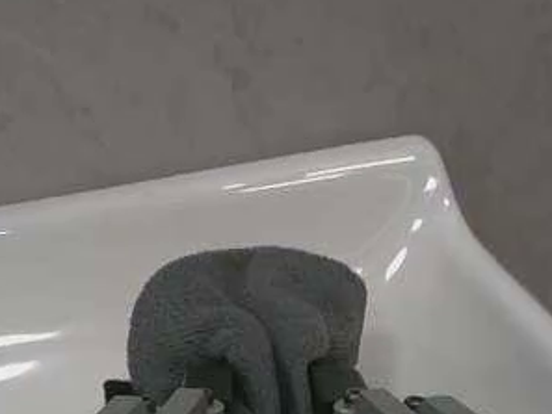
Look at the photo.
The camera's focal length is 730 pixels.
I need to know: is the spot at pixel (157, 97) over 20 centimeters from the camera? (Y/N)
Y

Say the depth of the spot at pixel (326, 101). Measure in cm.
About 32.0 centimeters

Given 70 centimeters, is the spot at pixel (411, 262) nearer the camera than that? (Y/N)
Y

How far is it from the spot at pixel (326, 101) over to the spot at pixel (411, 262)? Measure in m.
About 0.082 meters

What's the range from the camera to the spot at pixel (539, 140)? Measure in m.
About 0.350 meters

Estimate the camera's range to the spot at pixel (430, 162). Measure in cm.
About 30.9 centimeters

